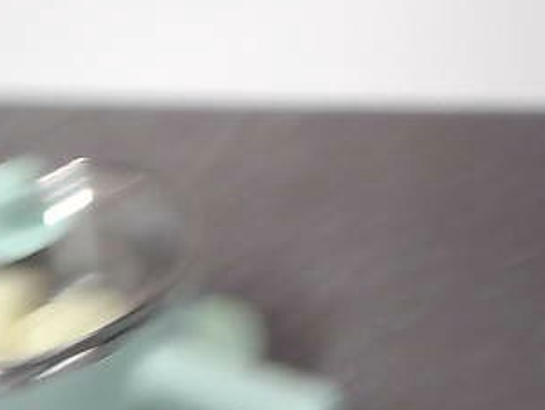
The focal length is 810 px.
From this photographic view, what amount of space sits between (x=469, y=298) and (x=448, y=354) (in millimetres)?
58

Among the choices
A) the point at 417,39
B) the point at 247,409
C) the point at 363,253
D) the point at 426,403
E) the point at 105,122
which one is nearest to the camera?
the point at 247,409

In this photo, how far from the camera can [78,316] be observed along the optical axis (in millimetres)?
373

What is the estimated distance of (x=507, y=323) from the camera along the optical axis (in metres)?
0.53

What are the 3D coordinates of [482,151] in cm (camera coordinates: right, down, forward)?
(17.7, -4.4, 71.5)

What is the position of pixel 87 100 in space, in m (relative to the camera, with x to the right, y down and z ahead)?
(-0.200, -0.113, 0.880)

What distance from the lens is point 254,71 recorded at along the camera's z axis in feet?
2.71

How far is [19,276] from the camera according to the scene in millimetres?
391

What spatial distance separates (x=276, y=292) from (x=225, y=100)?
32.7cm

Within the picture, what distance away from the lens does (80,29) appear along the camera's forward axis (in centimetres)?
85.2

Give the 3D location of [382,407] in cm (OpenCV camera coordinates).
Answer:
(6.4, 11.7, 47.6)

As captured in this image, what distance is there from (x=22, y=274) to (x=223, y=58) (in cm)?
47.8

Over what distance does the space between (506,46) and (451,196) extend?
0.17 meters

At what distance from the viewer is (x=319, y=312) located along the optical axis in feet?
1.81

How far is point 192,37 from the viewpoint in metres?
0.82

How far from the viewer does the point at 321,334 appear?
1.748 feet

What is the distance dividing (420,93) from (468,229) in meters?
0.21

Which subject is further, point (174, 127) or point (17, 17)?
point (17, 17)

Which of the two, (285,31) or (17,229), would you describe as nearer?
(17,229)

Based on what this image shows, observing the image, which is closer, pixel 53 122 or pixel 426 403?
pixel 426 403

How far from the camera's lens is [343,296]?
565 millimetres

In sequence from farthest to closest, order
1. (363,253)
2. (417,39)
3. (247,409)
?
(417,39) > (363,253) > (247,409)

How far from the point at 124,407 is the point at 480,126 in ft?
1.65
